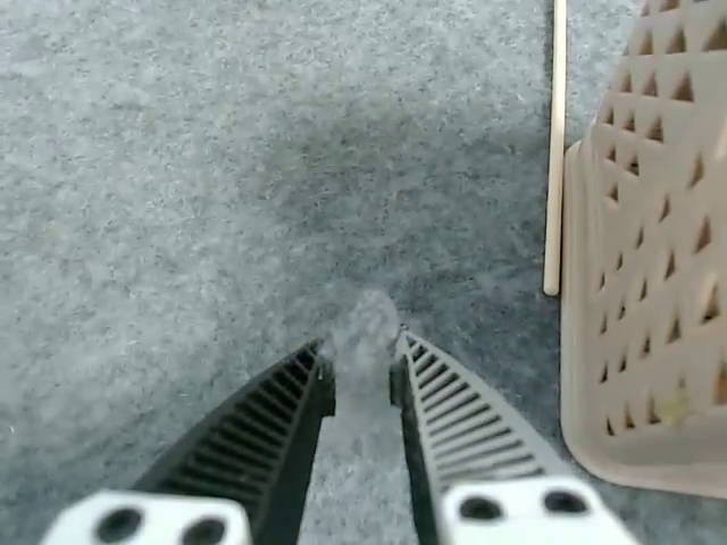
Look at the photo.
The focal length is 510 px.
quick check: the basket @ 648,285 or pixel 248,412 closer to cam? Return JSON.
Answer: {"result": "pixel 248,412"}
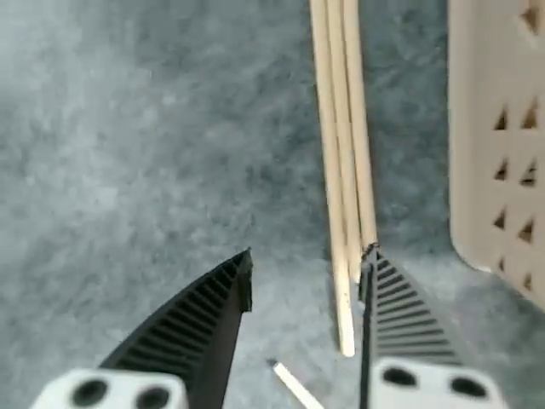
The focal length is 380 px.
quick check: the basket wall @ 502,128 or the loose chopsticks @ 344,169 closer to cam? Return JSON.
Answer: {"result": "basket wall"}
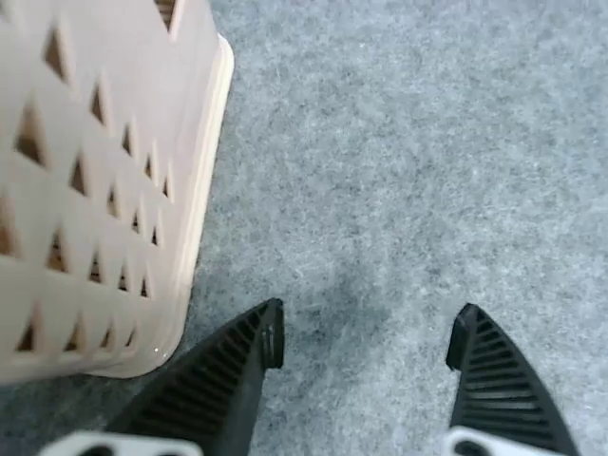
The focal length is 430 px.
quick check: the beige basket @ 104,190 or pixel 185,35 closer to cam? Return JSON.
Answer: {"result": "beige basket @ 104,190"}
